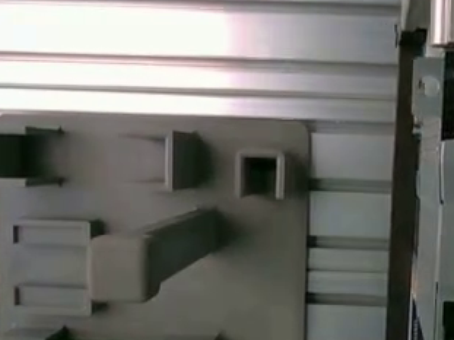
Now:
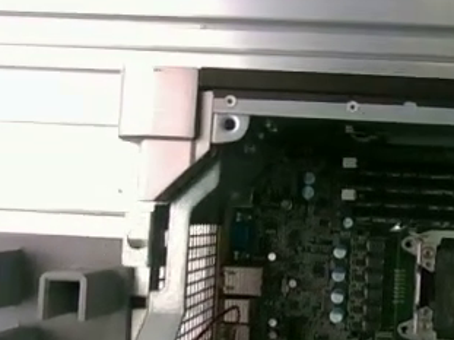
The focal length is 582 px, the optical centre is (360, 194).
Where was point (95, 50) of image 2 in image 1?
out of view
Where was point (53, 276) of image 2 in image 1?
[249, 153]
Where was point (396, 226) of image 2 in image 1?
out of view
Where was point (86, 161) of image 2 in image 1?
[257, 39]
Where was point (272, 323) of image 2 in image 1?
out of view
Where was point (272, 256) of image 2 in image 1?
out of view
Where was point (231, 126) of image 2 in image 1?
out of view
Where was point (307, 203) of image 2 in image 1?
out of view
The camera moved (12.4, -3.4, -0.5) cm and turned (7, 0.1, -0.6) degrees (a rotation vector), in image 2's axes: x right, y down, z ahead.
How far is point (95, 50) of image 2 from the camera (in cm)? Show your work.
In image 1: out of view, so can't triangulate
Estimated depth ≈ 41.4 cm
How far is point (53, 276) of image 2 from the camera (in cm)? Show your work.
In image 1: (249, 153)
Lens distortion: small
Without the rotation = (249, 153) rotated by (-7, -0.1, 0.6) degrees = (248, 223)
Parallax in x = 248 - 53 = 195 px
Pixels from centre = 248 - 360 = -112 px
Depth = (focal length * move right - pixels from centre * move ahead) / parallax = (582 * 12.4 - (-112) * (-0.5)) / 195 = (7216.8 - 56) / 195 = 7160.8 / 195 = 36.7 cm
